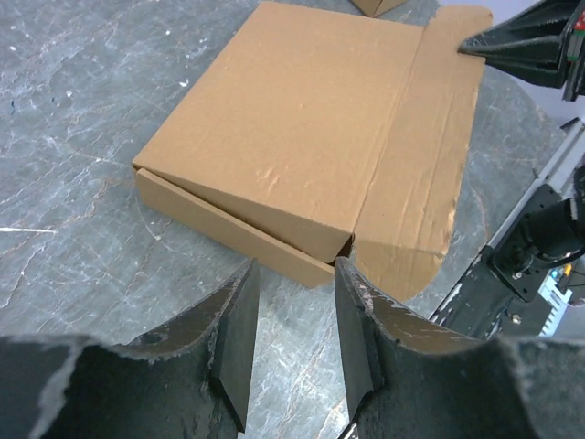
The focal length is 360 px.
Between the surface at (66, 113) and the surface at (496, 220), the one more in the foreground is the surface at (66, 113).
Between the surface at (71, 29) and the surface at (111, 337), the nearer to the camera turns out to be the surface at (111, 337).
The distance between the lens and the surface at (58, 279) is 28 cm.
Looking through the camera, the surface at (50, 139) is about 32 cm away.
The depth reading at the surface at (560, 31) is 28 cm.
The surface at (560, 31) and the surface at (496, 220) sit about 25 cm from each other.
